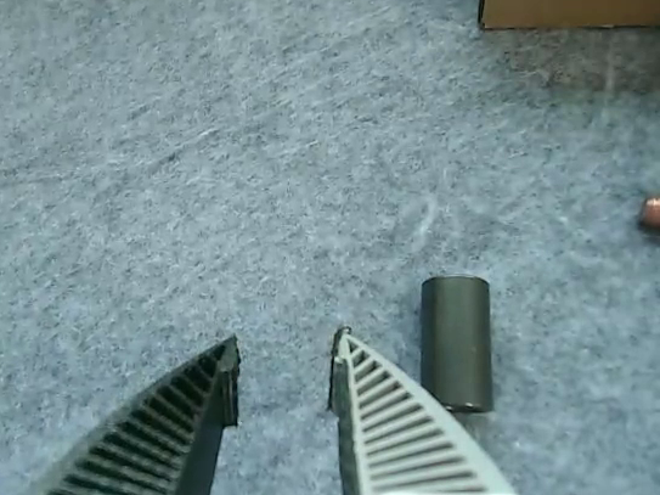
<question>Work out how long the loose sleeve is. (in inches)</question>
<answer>1.3 in</answer>
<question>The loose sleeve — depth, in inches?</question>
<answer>5.5 in</answer>
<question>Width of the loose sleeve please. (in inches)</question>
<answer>0.7 in</answer>
